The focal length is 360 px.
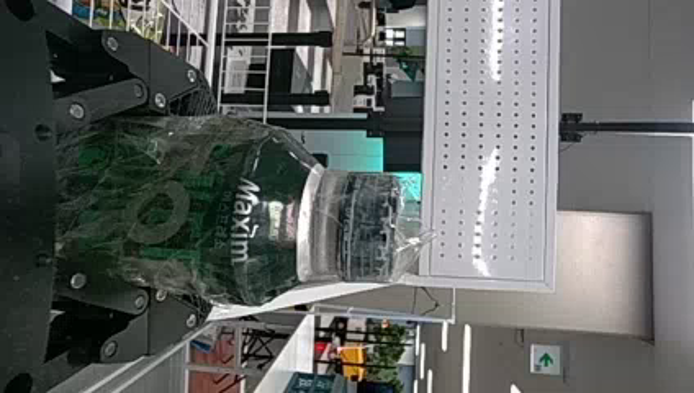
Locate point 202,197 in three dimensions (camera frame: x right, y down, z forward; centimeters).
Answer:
(-4.0, 0.1, 9.4)

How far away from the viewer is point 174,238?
0.094m

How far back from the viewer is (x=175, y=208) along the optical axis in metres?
0.095

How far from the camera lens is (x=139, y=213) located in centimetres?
9.7

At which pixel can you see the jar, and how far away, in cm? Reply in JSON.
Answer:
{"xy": [221, 213], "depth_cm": 9.2}

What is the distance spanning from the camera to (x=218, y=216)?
0.092 meters

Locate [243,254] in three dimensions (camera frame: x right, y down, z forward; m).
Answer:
(-0.028, 0.016, 0.092)

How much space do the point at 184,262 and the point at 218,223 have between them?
1.5 centimetres

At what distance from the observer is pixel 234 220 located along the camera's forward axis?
0.091m

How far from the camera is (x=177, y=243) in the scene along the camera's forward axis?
0.094m

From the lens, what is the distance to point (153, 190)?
0.322 ft

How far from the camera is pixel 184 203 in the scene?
95 mm
